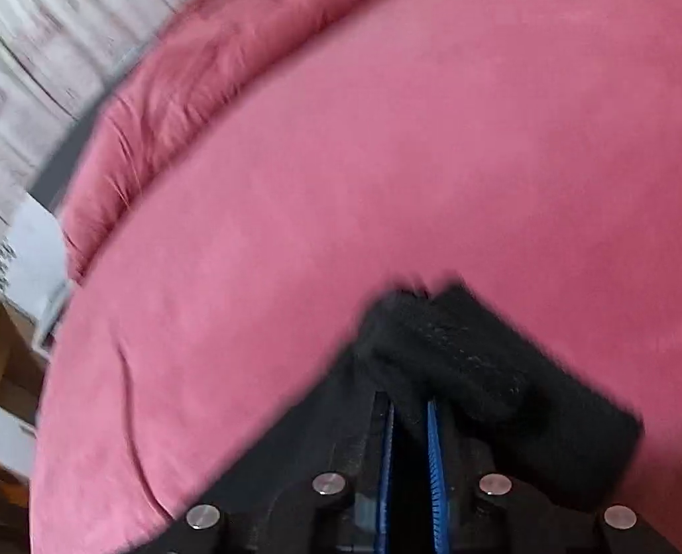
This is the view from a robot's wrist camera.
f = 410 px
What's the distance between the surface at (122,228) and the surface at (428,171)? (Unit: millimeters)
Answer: 943
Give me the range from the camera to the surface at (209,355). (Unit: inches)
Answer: 13
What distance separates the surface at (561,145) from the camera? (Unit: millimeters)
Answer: 234
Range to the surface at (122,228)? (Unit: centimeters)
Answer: 98
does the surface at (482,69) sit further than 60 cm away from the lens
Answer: no
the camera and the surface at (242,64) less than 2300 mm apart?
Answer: yes
